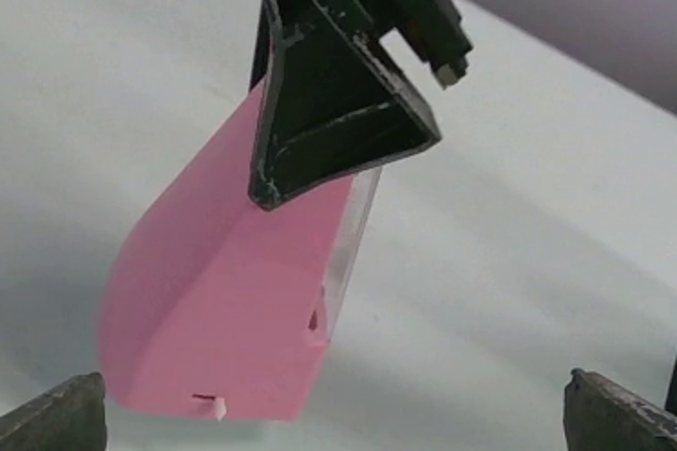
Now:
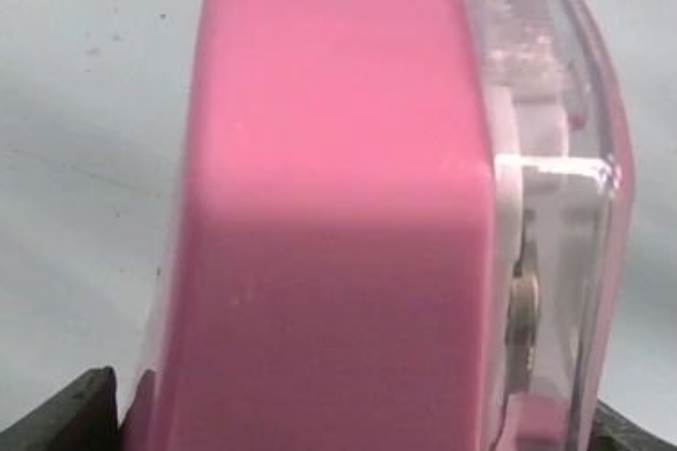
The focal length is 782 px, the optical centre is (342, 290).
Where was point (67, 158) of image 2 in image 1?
hidden
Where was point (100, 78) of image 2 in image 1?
hidden
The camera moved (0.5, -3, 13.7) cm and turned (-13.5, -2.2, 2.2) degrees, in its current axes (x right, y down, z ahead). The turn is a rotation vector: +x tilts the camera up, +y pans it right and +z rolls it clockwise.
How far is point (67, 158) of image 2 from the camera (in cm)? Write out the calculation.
Match in image 1: hidden, so can't triangulate
Depth by eye ≈ 32.8 cm
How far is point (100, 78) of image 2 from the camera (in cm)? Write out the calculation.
Match in image 1: hidden, so can't triangulate
Depth by eye ≈ 34.2 cm
